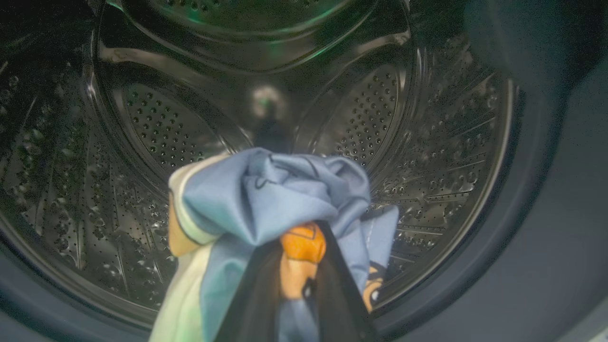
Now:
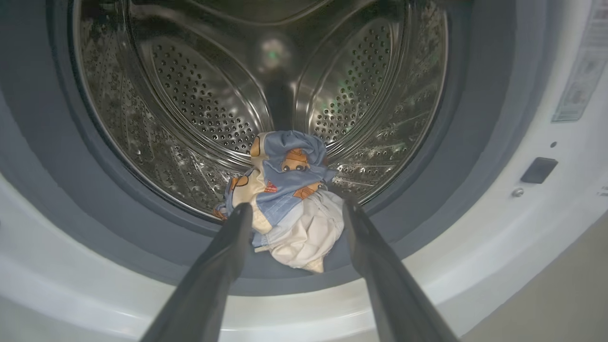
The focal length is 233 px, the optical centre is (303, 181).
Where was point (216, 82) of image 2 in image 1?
[199, 132]
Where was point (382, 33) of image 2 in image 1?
[387, 80]
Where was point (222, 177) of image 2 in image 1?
hidden
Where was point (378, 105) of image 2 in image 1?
[383, 154]
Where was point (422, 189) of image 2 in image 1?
[472, 318]
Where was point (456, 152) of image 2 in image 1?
[528, 283]
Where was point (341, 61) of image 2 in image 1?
[342, 110]
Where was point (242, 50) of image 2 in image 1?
[230, 98]
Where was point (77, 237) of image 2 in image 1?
out of view
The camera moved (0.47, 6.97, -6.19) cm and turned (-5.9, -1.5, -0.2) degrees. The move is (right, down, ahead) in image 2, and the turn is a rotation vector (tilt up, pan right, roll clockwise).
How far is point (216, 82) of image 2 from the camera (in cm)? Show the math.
In image 1: (199, 132)
Lens distortion: small
Corrected for the turn = (199, 132) rotated by (5.9, 1.5, 0.2) degrees = (204, 107)
Disparity in y = 107 - 82 = 25 px
Pixels from centre = 107 - 181 = -74 px
Depth = (focal length · move down - pixels from centre · move ahead) / disparity = (233 · 6.97 - (-74) · (-6.19)) / 25 = (1624.01 - 458.06) / 25 = 1165.95 / 25 = 46.6 cm
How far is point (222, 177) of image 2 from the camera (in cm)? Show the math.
In image 1: hidden, so can't triangulate
Estimated depth ≈ 49.3 cm
